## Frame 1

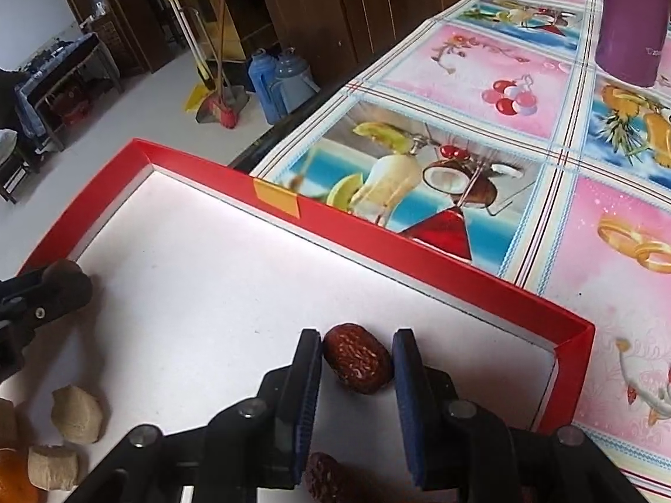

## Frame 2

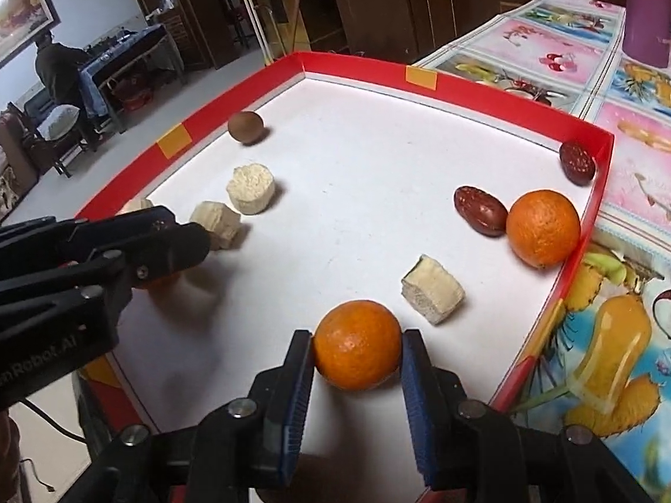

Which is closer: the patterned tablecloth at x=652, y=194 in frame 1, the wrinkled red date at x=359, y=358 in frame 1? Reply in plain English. the wrinkled red date
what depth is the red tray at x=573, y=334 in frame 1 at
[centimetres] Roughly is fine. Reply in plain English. 10 centimetres, roughly.
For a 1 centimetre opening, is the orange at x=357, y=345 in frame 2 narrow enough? no
